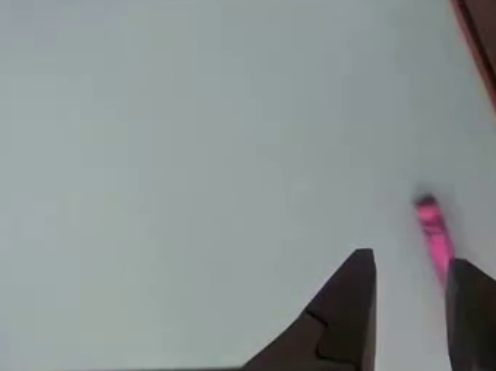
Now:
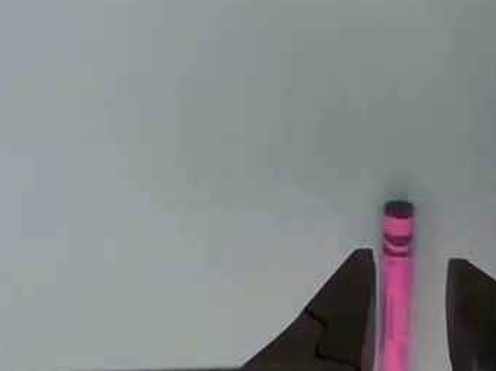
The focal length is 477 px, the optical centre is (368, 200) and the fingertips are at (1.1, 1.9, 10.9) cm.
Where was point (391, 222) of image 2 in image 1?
[422, 211]
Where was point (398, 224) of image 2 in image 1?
[428, 212]
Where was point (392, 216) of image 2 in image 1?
[422, 207]
